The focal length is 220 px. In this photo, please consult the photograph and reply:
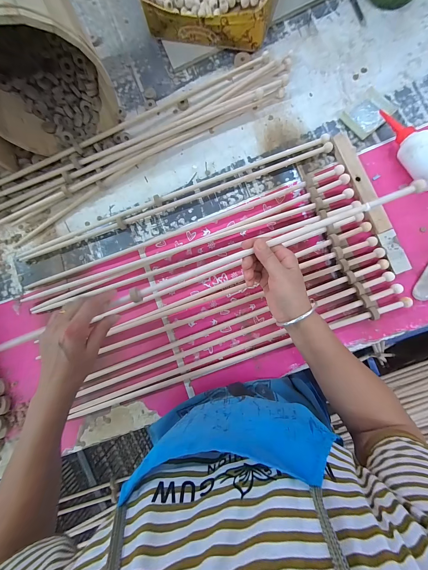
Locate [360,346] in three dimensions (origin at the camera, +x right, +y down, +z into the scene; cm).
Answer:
(27.4, 11.5, 41.7)

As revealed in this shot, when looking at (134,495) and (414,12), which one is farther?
(414,12)

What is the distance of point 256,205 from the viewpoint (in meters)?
0.463

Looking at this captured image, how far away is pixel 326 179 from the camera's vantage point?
44.9 cm

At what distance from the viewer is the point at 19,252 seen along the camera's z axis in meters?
0.502

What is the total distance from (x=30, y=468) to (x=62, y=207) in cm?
47.6

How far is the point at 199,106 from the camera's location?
493 mm

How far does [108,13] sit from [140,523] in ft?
3.129

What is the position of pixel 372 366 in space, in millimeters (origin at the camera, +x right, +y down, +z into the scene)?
(453, 233, 636)

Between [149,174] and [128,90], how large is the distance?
0.701 ft

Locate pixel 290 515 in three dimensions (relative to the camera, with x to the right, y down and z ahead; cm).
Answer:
(6.2, 18.8, 18.1)

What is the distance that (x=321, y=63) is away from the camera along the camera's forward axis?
47.2 centimetres

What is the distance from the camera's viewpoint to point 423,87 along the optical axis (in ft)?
1.458

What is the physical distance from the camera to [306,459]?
215 millimetres

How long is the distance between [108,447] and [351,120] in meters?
1.188

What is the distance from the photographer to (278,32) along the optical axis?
0.487 m

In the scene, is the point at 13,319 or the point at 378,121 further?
the point at 13,319

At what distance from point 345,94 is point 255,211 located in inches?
12.04

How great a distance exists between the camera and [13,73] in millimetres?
439

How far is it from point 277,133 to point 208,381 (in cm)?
53.4

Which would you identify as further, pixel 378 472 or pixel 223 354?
pixel 223 354

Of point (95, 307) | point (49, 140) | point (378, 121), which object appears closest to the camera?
point (95, 307)

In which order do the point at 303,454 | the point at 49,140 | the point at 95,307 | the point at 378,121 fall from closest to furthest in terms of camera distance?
the point at 303,454, the point at 95,307, the point at 378,121, the point at 49,140
